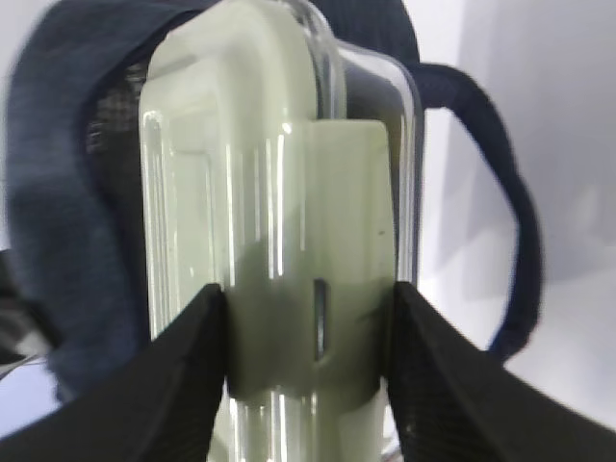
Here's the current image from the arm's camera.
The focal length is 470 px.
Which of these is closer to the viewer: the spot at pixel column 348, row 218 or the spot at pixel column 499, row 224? spot at pixel column 348, row 218
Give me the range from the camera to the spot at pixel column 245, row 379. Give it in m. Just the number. 0.104
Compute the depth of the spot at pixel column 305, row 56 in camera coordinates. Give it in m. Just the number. 0.095
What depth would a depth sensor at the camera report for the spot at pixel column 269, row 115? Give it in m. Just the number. 0.094
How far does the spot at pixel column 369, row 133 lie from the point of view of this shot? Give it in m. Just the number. 0.094
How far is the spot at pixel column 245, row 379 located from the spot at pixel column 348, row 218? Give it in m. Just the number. 0.043
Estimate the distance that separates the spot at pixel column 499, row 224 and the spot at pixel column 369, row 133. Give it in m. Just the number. 0.264
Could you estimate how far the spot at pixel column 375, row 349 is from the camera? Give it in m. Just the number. 0.103
